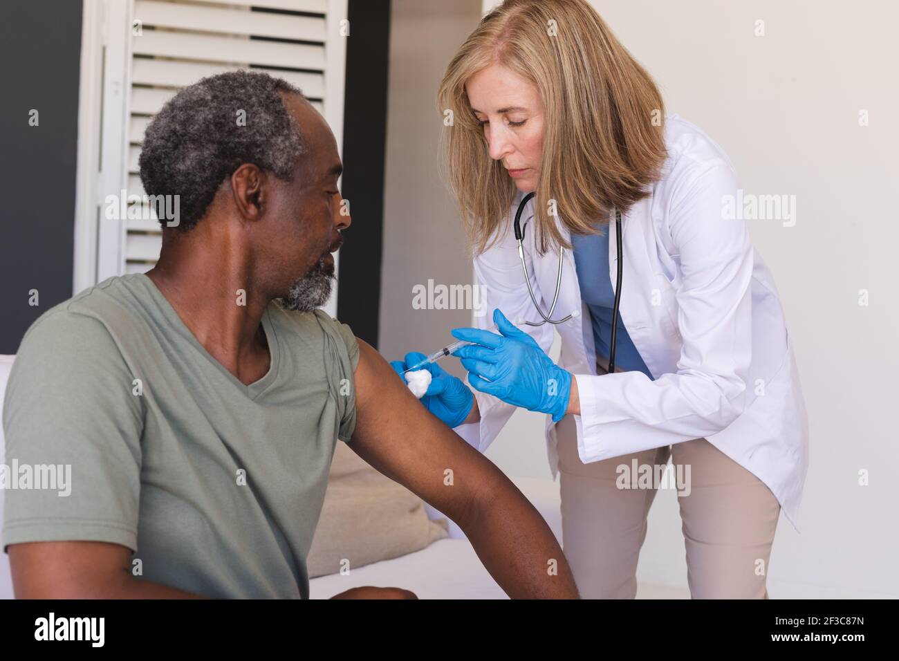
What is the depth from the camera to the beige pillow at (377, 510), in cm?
192.7
